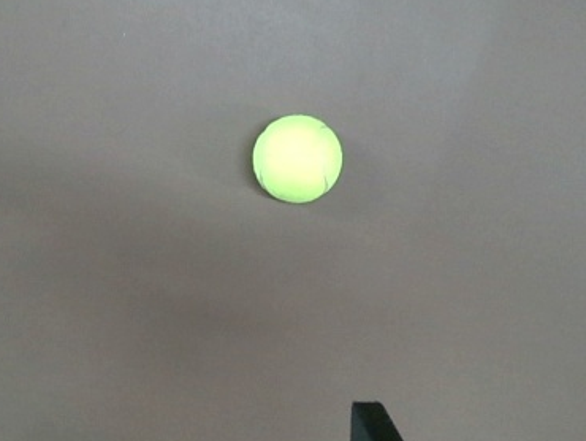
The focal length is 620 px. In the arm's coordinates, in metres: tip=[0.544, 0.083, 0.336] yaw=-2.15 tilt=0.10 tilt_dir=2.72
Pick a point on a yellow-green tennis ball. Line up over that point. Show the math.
Yellow-green tennis ball: at (295, 156)
Spot straight below the gripper: (191, 177)
Gap right in the picture ≈ 0.076 m
Gap up in the picture ≈ 0.023 m
Picture right, in the arm's axes = (cos(yaw), sin(yaw)) = (cos(-2.15), sin(-2.15)) = (-0.547, -0.837)
Picture up, in the arm's axes = (-sin(yaw), cos(yaw)) = (0.837, -0.547)
Move = gap right * picture right + gap up * picture up = 0.076 * (-0.547, -0.837) + 0.023 * (0.837, -0.547) = (-0.022, -0.076) m
New position = tip + move = (0.544, 0.083) + (-0.022, -0.076) = (0.522, 0.007) m
Distance to move = sqrt((-0.022)^2 + (-0.076)^2) = 0.079 m
Lined up to begin with (within 0.02 m)? 0.079 >= 0.02, so no
